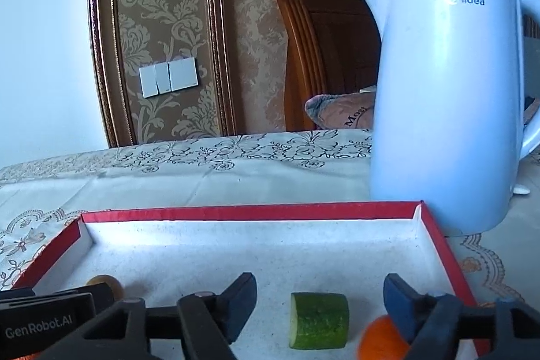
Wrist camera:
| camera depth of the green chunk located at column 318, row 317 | 15.9 centimeters |
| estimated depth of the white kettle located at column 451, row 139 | 24.7 centimeters |
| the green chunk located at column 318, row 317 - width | 3.0 centimeters |
